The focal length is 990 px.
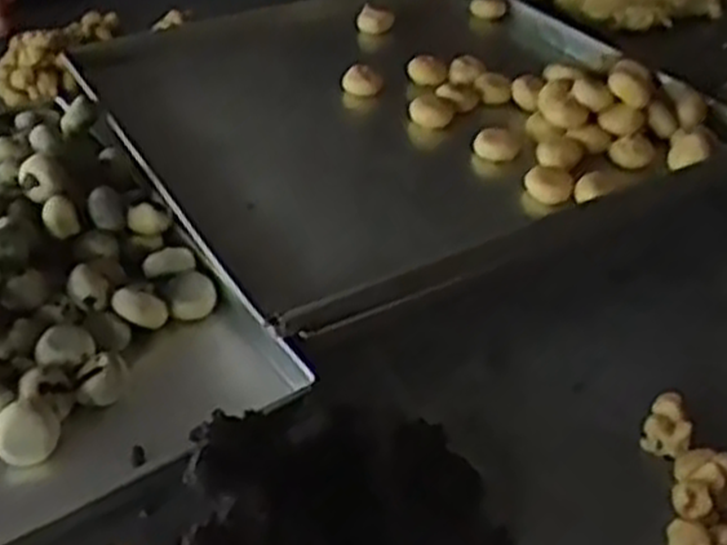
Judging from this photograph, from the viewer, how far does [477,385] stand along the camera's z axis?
708 mm

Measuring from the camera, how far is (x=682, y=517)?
0.622 meters

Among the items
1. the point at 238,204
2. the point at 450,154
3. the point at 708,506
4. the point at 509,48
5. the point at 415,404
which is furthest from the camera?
the point at 509,48

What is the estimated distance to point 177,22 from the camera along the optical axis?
1.111 metres

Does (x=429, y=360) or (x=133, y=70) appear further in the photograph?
(x=133, y=70)

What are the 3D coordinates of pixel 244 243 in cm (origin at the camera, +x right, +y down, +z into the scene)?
(-9.8, -2.4, 82.0)

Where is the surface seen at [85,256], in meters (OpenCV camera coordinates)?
(-0.226, -0.013, 0.802)

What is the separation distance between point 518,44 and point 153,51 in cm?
41.9

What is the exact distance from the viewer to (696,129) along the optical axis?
924 mm

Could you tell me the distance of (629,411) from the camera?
0.673 m

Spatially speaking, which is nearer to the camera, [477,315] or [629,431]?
[629,431]

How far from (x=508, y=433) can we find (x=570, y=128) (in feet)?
1.155

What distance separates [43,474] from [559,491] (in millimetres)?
339

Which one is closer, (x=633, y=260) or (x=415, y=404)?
(x=415, y=404)

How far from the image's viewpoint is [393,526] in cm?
59.0

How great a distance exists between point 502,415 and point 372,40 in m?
0.570

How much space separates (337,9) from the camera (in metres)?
1.119

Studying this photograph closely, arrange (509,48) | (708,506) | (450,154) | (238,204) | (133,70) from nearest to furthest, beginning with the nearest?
(708,506) → (238,204) → (450,154) → (133,70) → (509,48)

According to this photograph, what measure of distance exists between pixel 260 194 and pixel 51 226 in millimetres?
173

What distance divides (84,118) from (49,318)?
253mm

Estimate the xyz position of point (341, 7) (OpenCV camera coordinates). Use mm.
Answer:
(-25, -301, 1123)

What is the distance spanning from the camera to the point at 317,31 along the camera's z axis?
1.098m

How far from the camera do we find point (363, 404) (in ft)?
2.032
